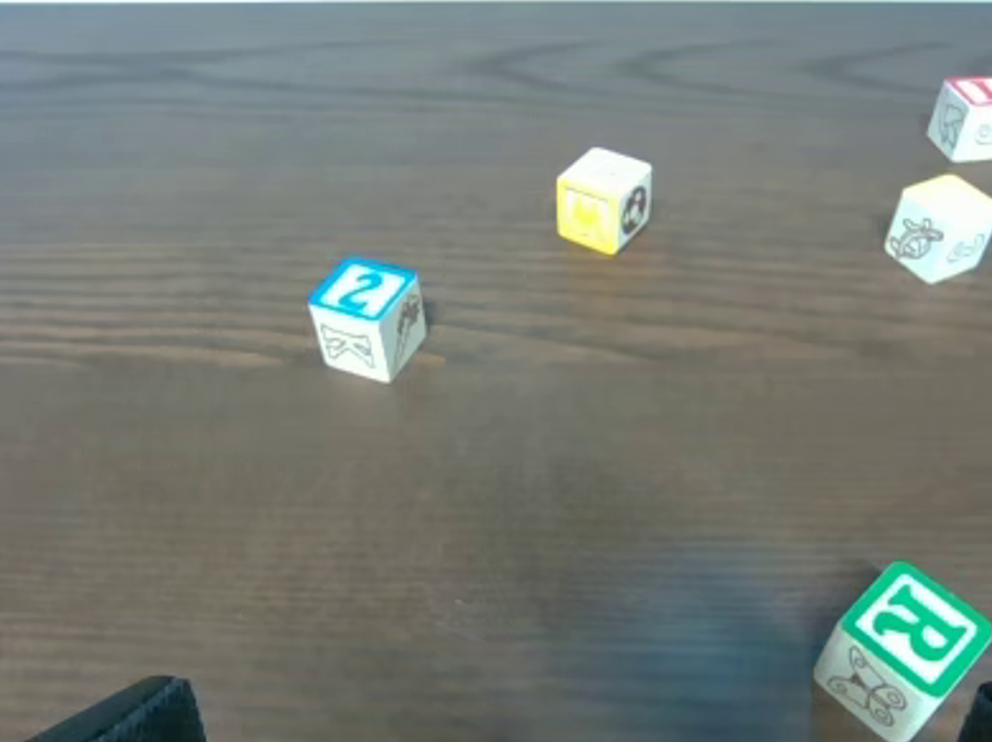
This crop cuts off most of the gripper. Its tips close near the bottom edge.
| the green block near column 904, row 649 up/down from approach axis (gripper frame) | down: 65 millimeters |
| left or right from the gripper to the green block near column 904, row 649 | right |
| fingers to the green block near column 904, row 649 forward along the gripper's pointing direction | 88 millimeters |
